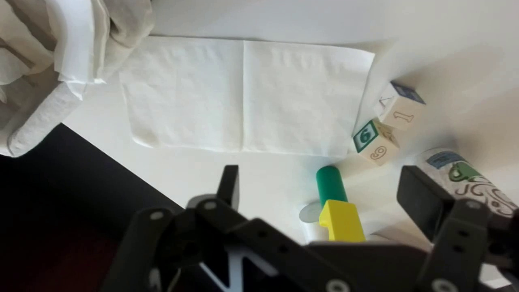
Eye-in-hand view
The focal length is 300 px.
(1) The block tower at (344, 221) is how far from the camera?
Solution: 284 mm
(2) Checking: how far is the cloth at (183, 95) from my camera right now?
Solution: 308 mm
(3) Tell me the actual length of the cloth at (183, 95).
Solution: 243 mm
